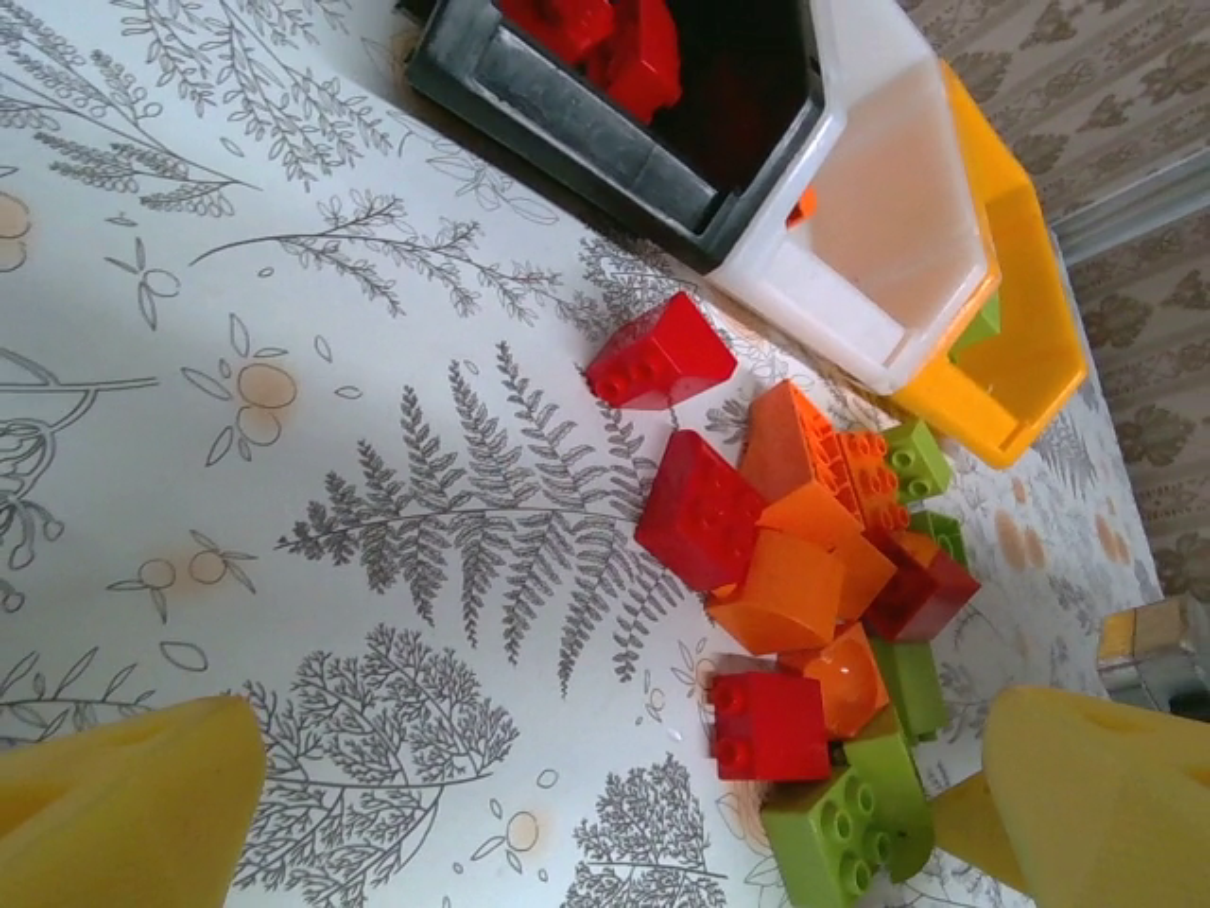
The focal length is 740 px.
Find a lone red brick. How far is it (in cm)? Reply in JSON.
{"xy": [658, 354], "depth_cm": 22.3}
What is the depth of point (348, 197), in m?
0.200
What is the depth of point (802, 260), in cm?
27.5
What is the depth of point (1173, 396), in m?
0.748
